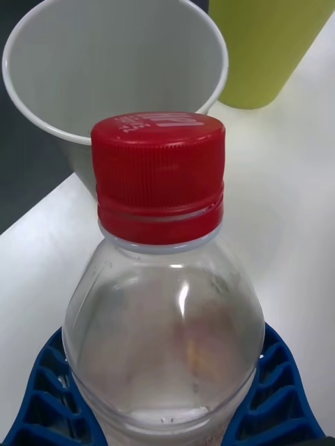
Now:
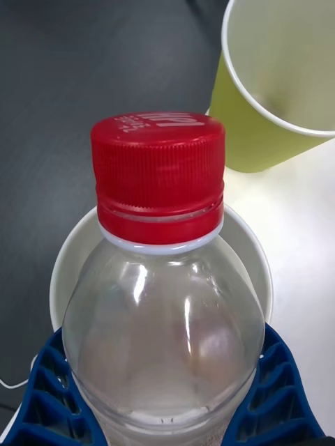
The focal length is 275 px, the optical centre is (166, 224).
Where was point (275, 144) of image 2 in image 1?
[255, 15]
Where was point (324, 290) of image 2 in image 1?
[311, 222]
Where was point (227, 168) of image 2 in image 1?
[220, 102]
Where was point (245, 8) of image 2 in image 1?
out of view
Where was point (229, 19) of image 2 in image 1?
out of view
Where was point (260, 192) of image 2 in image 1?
[250, 125]
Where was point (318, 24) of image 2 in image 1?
out of view
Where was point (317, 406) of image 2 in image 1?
[296, 347]
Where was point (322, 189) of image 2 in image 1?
[313, 132]
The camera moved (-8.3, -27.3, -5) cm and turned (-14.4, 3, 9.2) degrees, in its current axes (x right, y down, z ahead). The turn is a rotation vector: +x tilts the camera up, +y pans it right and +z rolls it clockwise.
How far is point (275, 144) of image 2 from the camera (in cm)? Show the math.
In image 1: (255, 15)
Lens distortion: too large to triangulate
Depth: about 32.9 cm
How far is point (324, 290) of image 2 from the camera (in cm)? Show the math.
In image 1: (311, 222)
Lens distortion: small
With the camera's turn undone = (311, 222) rotated by (14.4, -3, -9.2) degrees = (291, 130)
Parallax in y = 130 - 290 = -160 px
Pixels from centre = 130 - 224 = -94 px
Depth = (focal length * move down - pixels from centre * move ahead) / parallax = (275 * (-27.3) - (-94) * (-5)) / (-160) = (-7507.5 - 470) / (-160) = -7977.5 / (-160) = 49.9 cm
